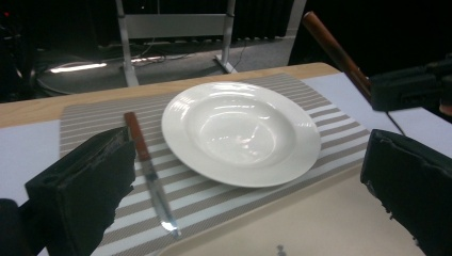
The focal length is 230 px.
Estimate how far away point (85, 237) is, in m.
0.062
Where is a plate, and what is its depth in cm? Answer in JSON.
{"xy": [242, 136], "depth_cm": 33.7}
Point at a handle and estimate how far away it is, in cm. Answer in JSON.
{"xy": [129, 115], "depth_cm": 33.7}
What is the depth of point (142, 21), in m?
1.516
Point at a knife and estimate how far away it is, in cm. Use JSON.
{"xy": [159, 201], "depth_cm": 24.6}
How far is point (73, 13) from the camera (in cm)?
134.7
